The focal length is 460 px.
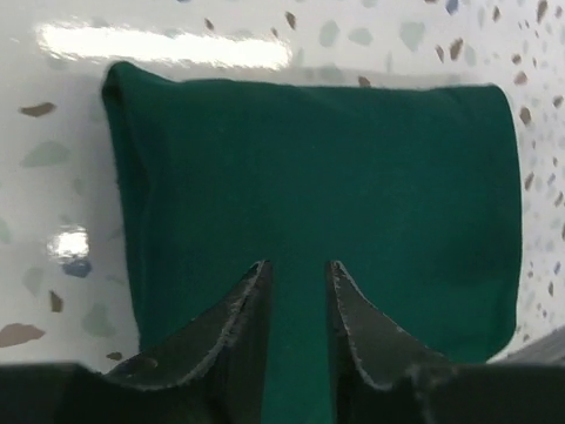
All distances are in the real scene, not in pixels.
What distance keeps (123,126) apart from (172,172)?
0.029 metres

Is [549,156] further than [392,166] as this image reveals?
Yes

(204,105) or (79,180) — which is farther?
(79,180)

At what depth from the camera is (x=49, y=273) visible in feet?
0.794

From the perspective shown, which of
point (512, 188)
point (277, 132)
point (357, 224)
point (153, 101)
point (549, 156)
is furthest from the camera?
point (549, 156)

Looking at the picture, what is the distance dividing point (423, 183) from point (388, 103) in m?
0.056

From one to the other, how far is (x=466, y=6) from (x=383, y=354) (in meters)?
0.366

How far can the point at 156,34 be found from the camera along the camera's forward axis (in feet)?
0.793

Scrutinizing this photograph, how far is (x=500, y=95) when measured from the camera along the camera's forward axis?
33.5 cm

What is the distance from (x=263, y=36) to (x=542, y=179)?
14.10 inches

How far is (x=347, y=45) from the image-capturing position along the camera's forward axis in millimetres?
304

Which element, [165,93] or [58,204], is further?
[58,204]

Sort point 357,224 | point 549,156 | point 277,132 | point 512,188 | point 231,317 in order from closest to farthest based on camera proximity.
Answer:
point 231,317 < point 277,132 < point 357,224 < point 512,188 < point 549,156

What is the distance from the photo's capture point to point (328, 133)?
24.6cm

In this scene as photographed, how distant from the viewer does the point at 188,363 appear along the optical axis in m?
0.074

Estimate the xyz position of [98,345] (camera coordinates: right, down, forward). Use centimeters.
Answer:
(-10.0, 7.3, 26.3)

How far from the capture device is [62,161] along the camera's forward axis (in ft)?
0.766

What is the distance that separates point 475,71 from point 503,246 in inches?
6.04

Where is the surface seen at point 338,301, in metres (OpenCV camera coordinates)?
(0.013, 0.021, 0.107)

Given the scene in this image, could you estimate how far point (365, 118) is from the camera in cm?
26.1

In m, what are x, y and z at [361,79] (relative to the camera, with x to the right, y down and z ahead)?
(0.056, -0.094, 0.315)

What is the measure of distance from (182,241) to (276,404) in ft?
0.363

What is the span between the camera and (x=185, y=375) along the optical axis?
6.8cm
